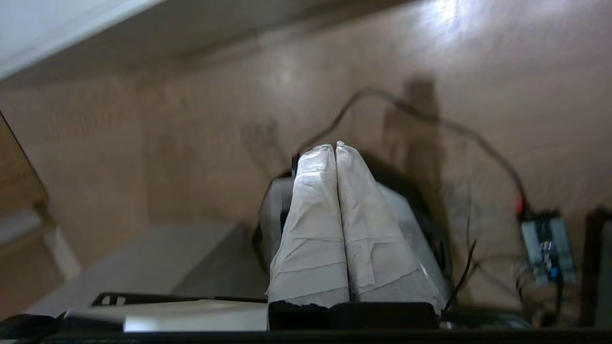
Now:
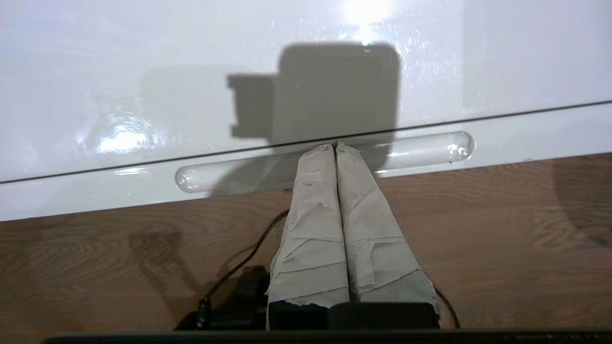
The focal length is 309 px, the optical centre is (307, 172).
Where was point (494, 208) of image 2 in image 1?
[564, 69]
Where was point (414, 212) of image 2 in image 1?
[476, 82]
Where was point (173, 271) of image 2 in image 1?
[272, 155]
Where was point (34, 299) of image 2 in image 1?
[183, 183]
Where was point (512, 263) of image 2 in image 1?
[586, 128]
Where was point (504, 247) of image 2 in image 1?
[576, 110]
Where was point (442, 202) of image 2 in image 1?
[504, 70]
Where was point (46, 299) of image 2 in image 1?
[190, 182]
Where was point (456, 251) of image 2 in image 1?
[521, 118]
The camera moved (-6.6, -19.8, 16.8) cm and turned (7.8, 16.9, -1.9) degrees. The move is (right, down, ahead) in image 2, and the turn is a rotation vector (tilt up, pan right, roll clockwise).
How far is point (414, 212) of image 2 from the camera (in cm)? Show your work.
Same point in image 1: (476, 82)
Lens distortion: small
Without the rotation = (476, 82) rotated by (-7.8, -16.9, 1.9) degrees = (370, 137)
Parallax in y = 137 - 212 = -75 px
Pixels from centre = 137 - 172 = -35 px
Depth = (focal length × move down - pixels from centre × move ahead) / parallax = (309 × (-19.8) - (-35) × 16.8) / (-75) = (-6118.2 - (-588)) / (-75) = -5530.2 / (-75) = 73.7 cm
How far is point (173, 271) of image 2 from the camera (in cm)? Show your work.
Same point in image 1: (272, 155)
Lens distortion: small
Without the rotation = (272, 155) rotated by (-7.8, -16.9, 1.9) degrees = (173, 195)
Parallax in y = 195 - 271 = -76 px
Pixels from centre = 195 - 172 = 23 px
Depth = (focal length × move down - pixels from centre × move ahead) / parallax = (309 × (-19.8) - 23 × 16.8) / (-76) = (-6118.2 - 386.4) / (-76) = -6504.6 / (-76) = 85.6 cm
